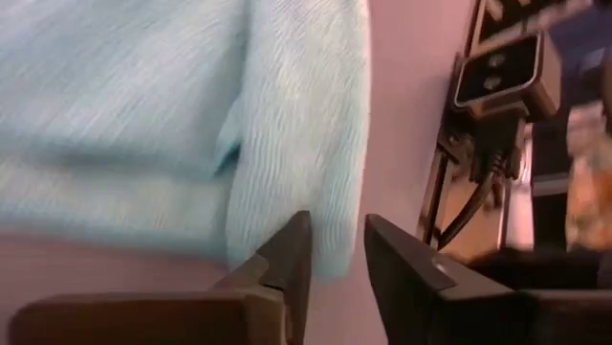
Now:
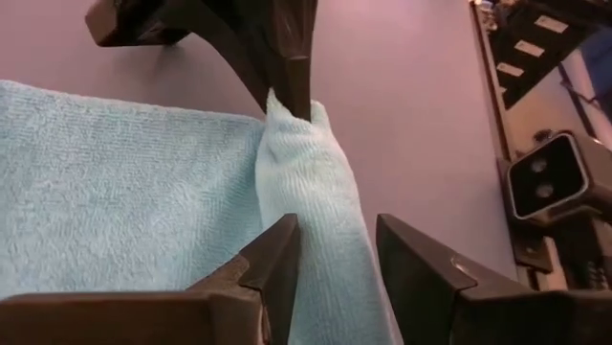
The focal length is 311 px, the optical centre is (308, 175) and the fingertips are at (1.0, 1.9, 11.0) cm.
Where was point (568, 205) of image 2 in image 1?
[505, 99]
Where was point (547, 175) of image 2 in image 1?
[500, 69]
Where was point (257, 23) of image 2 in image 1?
out of view
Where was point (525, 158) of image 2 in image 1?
[487, 53]
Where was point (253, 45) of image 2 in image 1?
out of view
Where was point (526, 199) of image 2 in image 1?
[471, 87]
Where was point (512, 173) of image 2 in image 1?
[467, 65]
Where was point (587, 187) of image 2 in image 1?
[532, 81]
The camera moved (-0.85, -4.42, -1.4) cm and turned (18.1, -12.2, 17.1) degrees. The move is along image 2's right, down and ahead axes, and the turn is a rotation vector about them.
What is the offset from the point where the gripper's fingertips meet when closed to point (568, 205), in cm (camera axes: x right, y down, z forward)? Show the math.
Same point in image 1: (505, 99)
Lens distortion: small
Without the rotation = (505, 99) rotated by (-18.1, 12.2, -17.1) degrees = (575, 123)
Disparity in y = 123 - 205 = -82 px
Pixels from centre = 123 - 175 = -52 px
Depth = (focal length * move down - pixels from centre * move ahead) / disparity = (311 * (-4.42) - (-52) * (-1.4)) / (-82) = (-1374.62 - 72.8) / (-82) = -1447.42 / (-82) = 17.7 cm
Right of the camera ≈ 15.0 cm
Down from the camera ≈ 1.7 cm
From the fingertips = (right, down, depth) - fingertips = (15.0, 1.7, 17.7) - (1.0, 1.9, 11.0) = (14.0, -0.2, 6.7) cm
Is that point where the fingertips would close? no
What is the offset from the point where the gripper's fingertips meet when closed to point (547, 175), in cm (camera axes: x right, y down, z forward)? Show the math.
Same point in image 1: (500, 69)
Lens distortion: small
Without the rotation = (500, 69) rotated by (-18.1, 12.2, -17.1) degrees = (552, 98)
Disparity in y = 98 - 175 = -77 px
Pixels from centre = 98 - 175 = -77 px
Depth = (focal length * move down - pixels from centre * move ahead) / disparity = (311 * (-4.42) - (-77) * (-1.4)) / (-77) = (-1374.62 - 107.8) / (-77) = -1482.42 / (-77) = 19.3 cm
Right of the camera ≈ 15.1 cm
Down from the camera ≈ 0.0 cm
From the fingertips = (right, down, depth) - fingertips = (15.1, 0.0, 19.3) - (1.0, 1.9, 11.0) = (14.1, -1.9, 8.3) cm
Is that point where the fingertips would close? no
